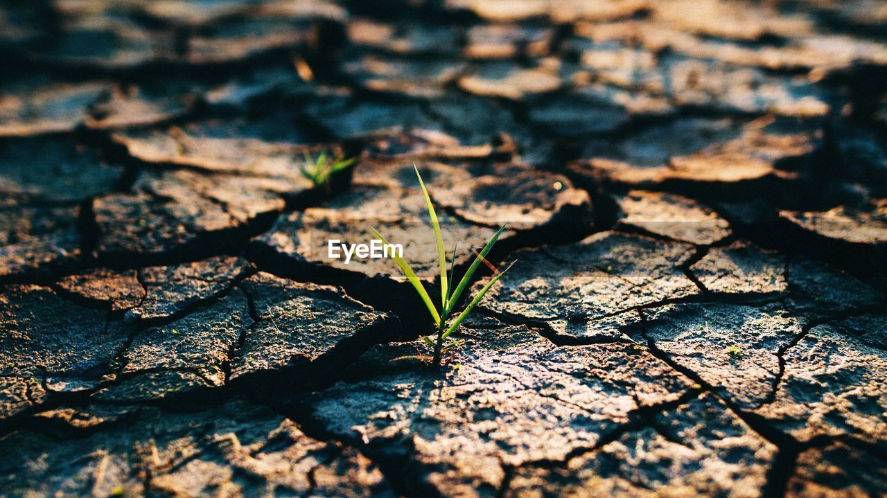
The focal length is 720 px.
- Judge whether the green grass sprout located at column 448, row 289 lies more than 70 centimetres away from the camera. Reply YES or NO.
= NO
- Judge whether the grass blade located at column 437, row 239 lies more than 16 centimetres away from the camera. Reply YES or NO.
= YES
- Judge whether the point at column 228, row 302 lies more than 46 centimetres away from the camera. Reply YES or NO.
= NO
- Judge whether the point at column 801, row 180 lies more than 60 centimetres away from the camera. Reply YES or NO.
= NO
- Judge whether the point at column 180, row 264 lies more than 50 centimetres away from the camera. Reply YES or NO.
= NO
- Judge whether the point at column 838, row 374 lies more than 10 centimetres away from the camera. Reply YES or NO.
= YES
